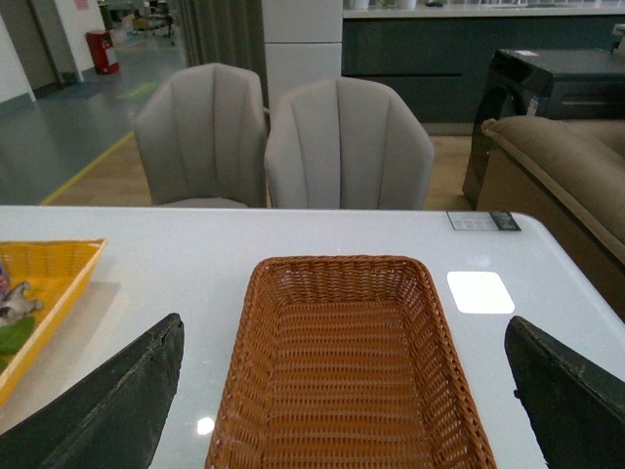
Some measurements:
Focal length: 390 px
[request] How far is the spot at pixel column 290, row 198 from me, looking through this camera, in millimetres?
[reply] Maybe 1072 millimetres.
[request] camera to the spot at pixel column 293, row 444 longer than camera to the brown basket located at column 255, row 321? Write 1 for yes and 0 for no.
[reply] 0
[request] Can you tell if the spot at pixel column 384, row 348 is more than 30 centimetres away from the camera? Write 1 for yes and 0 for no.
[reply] 1
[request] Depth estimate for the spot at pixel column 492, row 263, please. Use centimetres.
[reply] Looks like 68.4 centimetres.
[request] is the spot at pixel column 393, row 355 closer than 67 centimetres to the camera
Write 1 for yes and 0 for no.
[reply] 1
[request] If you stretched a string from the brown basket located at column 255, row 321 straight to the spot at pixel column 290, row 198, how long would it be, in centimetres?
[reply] roughly 63.6 centimetres
